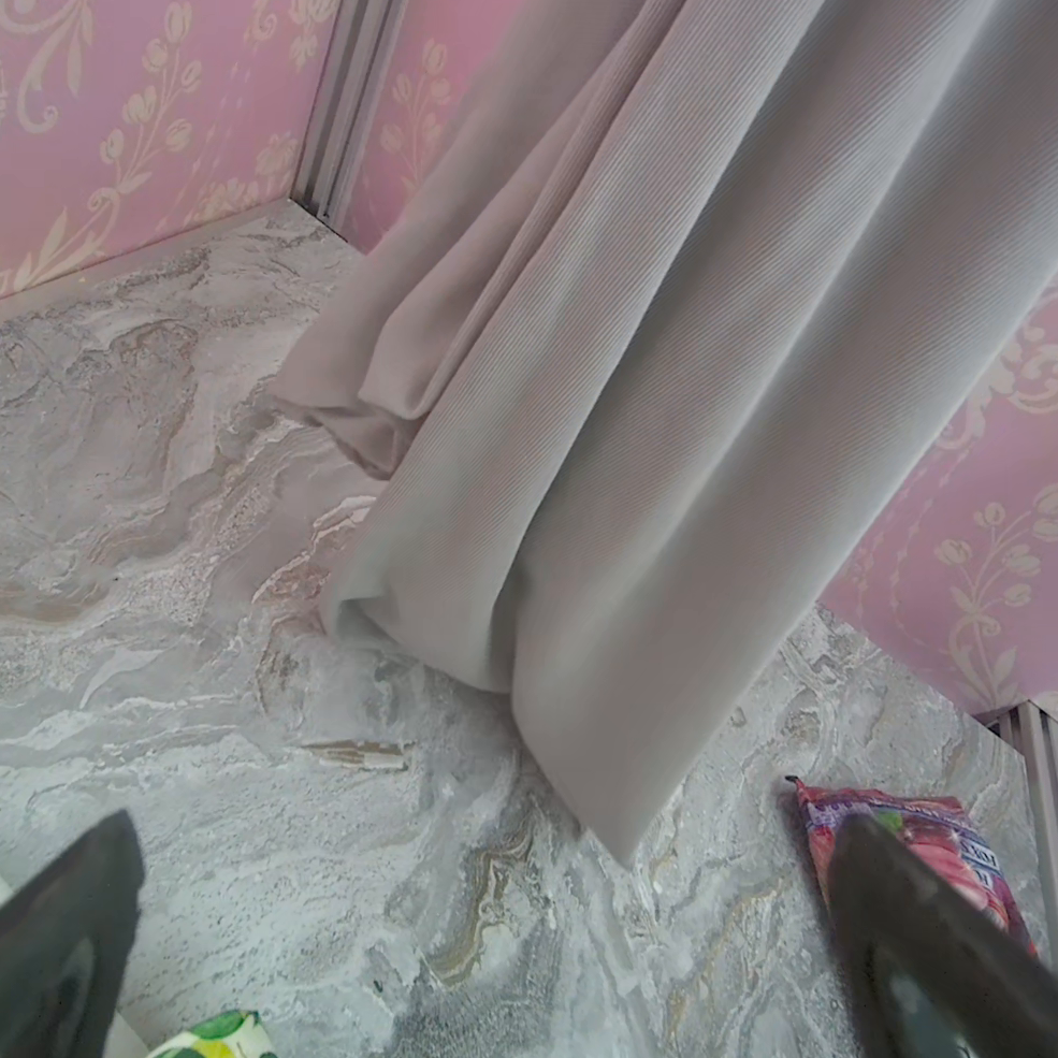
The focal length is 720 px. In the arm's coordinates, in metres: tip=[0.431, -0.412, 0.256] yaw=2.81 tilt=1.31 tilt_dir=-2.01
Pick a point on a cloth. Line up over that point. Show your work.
Cloth: pixel (868, 35)
Where the gripper would land: below the image
Gap right in the image ≈ 0.076 m
Gap up in the image ≈ 0.172 m
Image right, in the arm's axes = (cos(yaw), sin(yaw)) = (cos(2.81), sin(2.81)) = (-0.946, 0.326)
Image up, in the arm's axes = (-sin(yaw), cos(yaw)) = (-0.326, -0.946)
Move = gap right * image right + gap up * image up = 0.076 * (-0.946, 0.326) + 0.172 * (-0.326, -0.946) = (-0.128, -0.138) m
New position = tip + move = (0.431, -0.412) + (-0.128, -0.138) = (0.303, -0.550) m
Length of the move = sqrt((-0.128)^2 + (-0.138)^2) = 0.188 m
Lined up before the move (within 0.02 m)? 0.188 >= 0.02, so no
